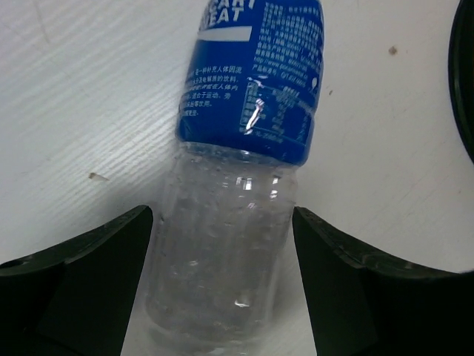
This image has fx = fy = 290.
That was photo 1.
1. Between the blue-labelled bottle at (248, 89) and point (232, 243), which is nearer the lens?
the blue-labelled bottle at (248, 89)
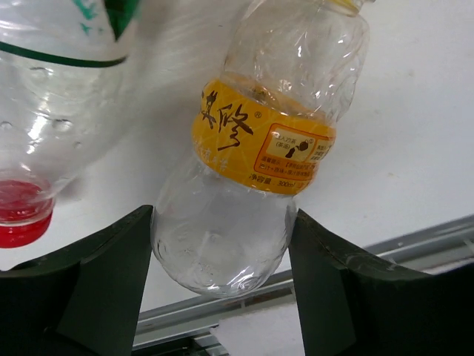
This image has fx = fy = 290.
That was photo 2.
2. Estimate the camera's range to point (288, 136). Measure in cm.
roughly 9.7 cm
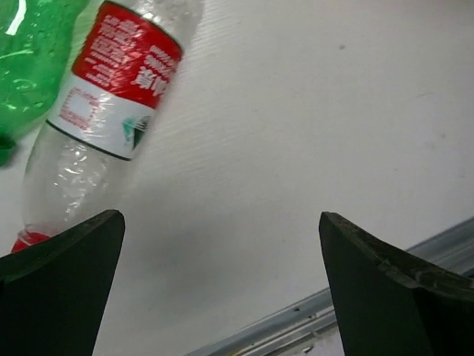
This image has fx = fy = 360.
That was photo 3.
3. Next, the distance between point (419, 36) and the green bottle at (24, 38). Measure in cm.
roughly 34.1 cm
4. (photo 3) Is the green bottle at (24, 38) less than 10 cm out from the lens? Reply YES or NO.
NO
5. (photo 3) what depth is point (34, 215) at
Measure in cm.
roughly 26.0 cm
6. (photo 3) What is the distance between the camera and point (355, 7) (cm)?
roughly 32.8 cm
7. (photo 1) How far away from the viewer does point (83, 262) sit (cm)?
roughly 8.4 cm
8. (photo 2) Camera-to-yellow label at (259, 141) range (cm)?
roughly 9.7 cm
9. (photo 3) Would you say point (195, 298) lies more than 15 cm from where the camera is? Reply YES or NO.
YES
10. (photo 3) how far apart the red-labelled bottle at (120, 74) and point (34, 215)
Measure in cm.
roughly 12.3 cm
